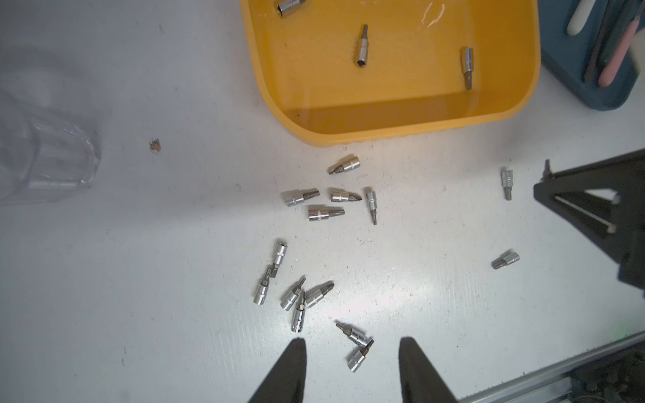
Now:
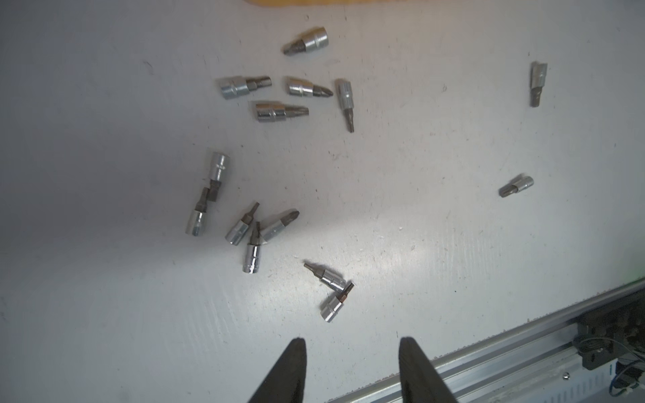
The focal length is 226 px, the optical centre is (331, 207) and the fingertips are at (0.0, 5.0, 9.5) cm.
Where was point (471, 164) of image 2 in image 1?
[468, 243]
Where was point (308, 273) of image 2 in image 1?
[338, 331]
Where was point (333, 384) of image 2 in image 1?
out of view
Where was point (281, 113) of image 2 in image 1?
[325, 215]
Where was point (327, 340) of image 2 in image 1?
[351, 386]
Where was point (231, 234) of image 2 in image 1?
[285, 302]
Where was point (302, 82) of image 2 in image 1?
[341, 193]
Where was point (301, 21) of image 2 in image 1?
[341, 151]
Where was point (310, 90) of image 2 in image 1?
[346, 198]
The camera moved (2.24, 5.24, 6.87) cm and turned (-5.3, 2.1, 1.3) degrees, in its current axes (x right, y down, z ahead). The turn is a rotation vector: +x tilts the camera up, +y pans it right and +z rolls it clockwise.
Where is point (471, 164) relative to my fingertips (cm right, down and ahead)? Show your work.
Match in image 1: (468, 243)
Lens distortion: small, but non-square pixels can throw off triangulation
Estimated depth: about 22.5 cm
Right of the camera: about 13.9 cm
Down from the camera: about -4.1 cm
From the fingertips = (right, down, depth) - fingertips = (13.9, -4.1, 22.5) - (0.0, 5.0, 9.5) = (13.9, -9.1, 13.0) cm
Would closing now pinch that exact spot? no
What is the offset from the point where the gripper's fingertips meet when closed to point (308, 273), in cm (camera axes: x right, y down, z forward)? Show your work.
Match in image 1: (338, 331)
Lens distortion: small, but non-square pixels can throw off triangulation
Estimated depth: about 19.8 cm
Right of the camera: about -2.0 cm
Down from the camera: about 5.4 cm
From the fingertips = (right, down, depth) - fingertips = (-2.0, 5.4, 19.8) - (0.0, 5.0, 9.5) = (-2.0, 0.4, 10.3) cm
Would closing now pinch that exact spot? no
